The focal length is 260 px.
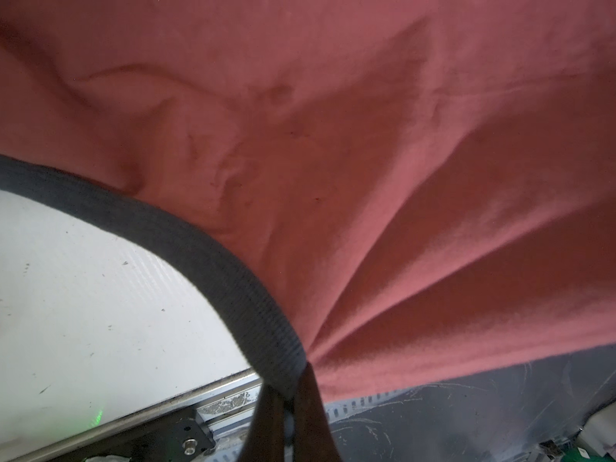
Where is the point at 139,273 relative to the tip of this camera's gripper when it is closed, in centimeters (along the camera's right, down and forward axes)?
(-10.9, -2.4, 7.6)

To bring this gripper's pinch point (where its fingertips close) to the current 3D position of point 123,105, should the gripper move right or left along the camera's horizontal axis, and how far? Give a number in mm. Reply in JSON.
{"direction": "left", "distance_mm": 82}

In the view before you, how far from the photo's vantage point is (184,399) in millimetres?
231

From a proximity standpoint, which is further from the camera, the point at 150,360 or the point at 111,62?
the point at 150,360

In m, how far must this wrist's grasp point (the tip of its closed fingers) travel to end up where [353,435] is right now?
0.320

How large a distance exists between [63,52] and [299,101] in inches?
4.26

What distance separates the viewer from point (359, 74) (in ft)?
0.440

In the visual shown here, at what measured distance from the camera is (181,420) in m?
0.230

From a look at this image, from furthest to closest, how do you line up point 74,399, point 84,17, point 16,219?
point 74,399 → point 16,219 → point 84,17

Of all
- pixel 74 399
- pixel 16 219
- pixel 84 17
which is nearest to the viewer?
pixel 84 17

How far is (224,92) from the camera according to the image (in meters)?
0.128

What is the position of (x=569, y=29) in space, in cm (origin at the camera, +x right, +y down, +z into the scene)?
(13.7, -9.9, 14.7)

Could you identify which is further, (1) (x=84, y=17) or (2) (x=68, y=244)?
(2) (x=68, y=244)

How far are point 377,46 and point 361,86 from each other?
0.018 meters

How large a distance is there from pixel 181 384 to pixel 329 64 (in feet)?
0.847

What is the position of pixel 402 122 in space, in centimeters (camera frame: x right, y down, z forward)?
(4.8, -5.2, 13.6)

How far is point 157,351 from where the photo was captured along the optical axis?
0.201 metres

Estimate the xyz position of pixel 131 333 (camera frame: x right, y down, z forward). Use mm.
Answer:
(-135, 73, 187)

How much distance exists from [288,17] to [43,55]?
0.110 m

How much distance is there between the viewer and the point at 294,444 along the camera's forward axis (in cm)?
6.2

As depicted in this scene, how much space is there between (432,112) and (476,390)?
1.298 feet

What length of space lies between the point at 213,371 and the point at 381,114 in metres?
0.233

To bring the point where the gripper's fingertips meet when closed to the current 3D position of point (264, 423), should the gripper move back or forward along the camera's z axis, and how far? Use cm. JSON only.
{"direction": "back", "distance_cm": 2.9}

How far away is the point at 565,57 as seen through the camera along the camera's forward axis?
15.1 centimetres

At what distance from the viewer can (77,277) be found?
15.8cm

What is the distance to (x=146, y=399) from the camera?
0.219 meters

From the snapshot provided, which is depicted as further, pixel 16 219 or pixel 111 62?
pixel 16 219
